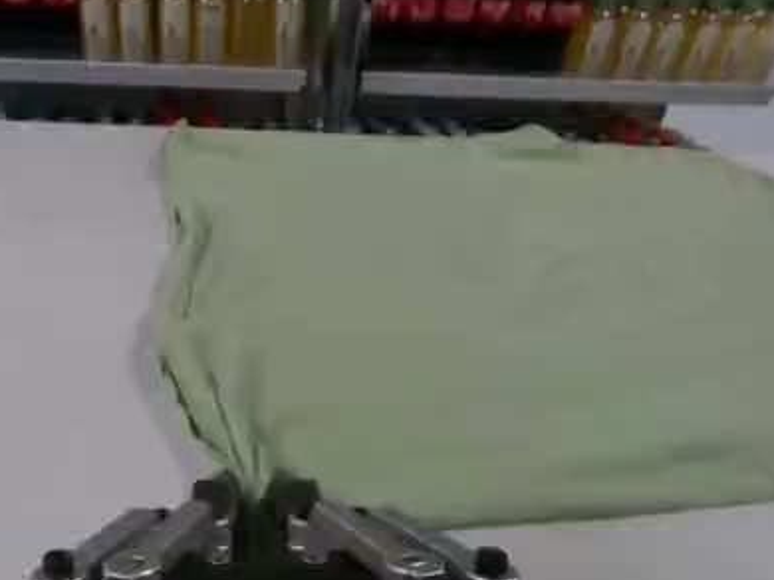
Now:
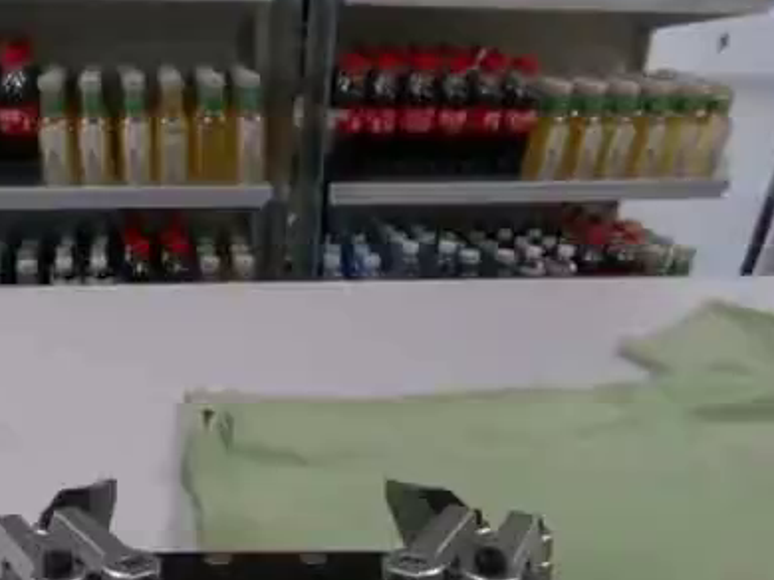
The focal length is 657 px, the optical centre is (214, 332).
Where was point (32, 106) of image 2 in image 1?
out of view
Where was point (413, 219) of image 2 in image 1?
[446, 115]
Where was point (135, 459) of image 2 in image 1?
[151, 239]
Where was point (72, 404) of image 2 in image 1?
[102, 203]
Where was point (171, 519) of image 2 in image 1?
[176, 275]
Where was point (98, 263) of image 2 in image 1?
hidden
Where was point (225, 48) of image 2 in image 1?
out of view
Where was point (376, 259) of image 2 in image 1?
hidden
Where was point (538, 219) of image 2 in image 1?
[576, 123]
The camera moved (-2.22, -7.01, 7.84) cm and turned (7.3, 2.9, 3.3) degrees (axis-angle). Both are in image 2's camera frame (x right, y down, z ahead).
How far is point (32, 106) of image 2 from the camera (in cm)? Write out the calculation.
Match in image 1: out of view, so can't triangulate
Depth by eye ≈ 118.9 cm
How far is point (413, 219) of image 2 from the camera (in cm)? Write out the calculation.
Match in image 1: (446, 115)
Lens distortion: small
With the camera's turn undone = (446, 115) rotated by (-7.3, -2.9, -3.3) degrees = (392, 196)
Disparity in y = 196 - 219 = -23 px
Pixels from centre = 196 - 332 = -136 px
Depth = (focal length * move down - pixels from centre * move ahead) / disparity = (657 * (-7.01) - (-136) * 7.84) / (-23) = (-4605.57 - (-1066.24)) / (-23) = -3539.33 / (-23) = 153.9 cm
